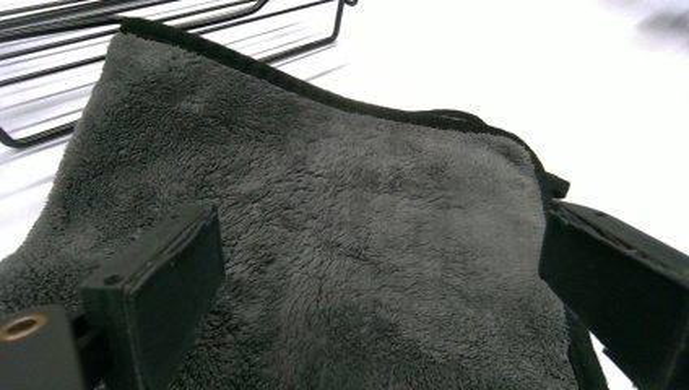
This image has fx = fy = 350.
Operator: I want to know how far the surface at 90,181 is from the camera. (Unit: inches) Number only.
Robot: 4.6
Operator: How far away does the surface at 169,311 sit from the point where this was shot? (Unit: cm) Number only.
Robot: 6.6
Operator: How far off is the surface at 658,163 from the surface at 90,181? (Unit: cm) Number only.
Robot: 30.6
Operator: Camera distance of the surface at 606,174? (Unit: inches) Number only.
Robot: 8.2
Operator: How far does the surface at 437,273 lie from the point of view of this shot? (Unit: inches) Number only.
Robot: 5.5
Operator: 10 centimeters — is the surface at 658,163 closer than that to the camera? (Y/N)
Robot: N
